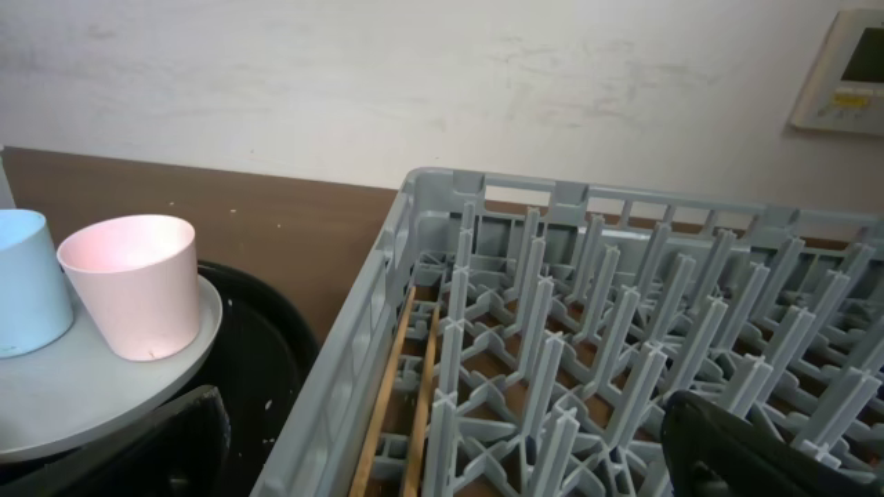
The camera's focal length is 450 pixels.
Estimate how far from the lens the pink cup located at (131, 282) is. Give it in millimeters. 269 millimeters
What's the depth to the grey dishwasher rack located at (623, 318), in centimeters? 29.0 centimeters
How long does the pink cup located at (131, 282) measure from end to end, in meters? 0.101 meters
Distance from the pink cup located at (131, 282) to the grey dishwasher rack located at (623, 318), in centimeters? 30.8 centimeters
